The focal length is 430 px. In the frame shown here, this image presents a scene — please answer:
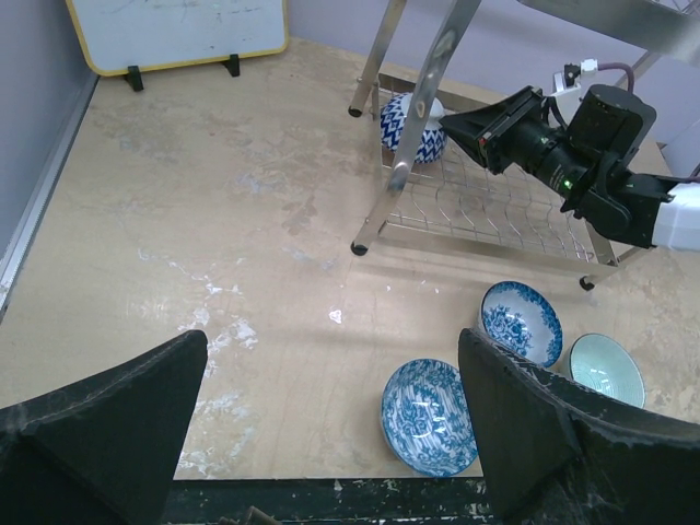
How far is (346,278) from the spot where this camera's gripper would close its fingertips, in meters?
0.403

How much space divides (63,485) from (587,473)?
0.091 meters

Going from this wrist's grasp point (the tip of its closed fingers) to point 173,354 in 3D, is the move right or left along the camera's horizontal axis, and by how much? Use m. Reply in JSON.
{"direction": "left", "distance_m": 0.045}

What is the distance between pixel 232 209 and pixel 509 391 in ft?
1.639

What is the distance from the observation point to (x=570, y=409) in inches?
3.04

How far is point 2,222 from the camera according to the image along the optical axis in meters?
0.445

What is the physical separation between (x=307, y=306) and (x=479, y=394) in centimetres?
40.5

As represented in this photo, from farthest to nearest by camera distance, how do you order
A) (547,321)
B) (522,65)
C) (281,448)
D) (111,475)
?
1. (522,65)
2. (547,321)
3. (281,448)
4. (111,475)

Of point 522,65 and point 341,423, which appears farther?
point 522,65

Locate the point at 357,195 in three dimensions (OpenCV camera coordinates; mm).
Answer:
(2, -104, 623)

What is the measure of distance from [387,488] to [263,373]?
18.4 centimetres

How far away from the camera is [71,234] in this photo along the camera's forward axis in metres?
0.469

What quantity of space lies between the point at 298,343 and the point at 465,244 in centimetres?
25.1

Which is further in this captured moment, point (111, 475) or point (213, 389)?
point (213, 389)

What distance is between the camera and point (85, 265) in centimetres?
45.9

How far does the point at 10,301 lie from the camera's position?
42.2cm

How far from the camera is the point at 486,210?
691 mm

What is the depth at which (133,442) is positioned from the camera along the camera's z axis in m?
0.101

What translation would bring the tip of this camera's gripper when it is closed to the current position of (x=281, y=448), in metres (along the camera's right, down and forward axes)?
(-0.068, 0.163, 0.286)

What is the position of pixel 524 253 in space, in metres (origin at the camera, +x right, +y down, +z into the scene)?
(0.231, -0.018, 0.579)

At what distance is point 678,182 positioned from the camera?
0.430 metres

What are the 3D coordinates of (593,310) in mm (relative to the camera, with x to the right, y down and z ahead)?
(372, 69, 661)

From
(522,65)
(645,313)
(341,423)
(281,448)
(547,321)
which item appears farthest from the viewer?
(522,65)

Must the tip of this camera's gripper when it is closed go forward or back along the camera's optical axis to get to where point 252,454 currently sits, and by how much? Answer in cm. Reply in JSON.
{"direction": "forward", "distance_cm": 27.6}

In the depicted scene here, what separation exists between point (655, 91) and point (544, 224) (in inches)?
18.30

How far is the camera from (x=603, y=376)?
0.562 meters

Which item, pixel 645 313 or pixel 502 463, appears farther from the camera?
pixel 645 313
